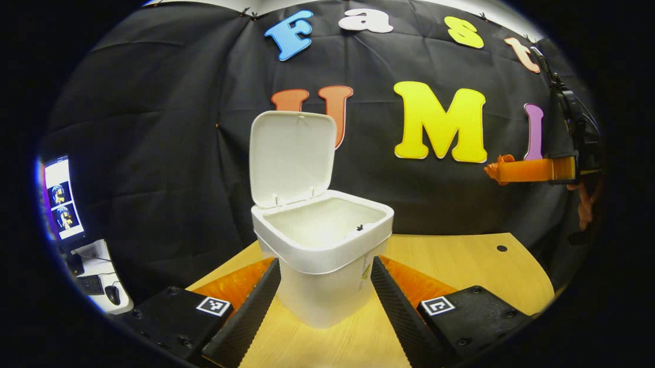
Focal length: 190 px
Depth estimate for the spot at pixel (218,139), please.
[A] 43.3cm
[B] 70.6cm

B

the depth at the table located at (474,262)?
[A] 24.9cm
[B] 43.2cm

B

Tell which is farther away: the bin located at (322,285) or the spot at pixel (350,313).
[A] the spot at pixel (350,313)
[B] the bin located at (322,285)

A

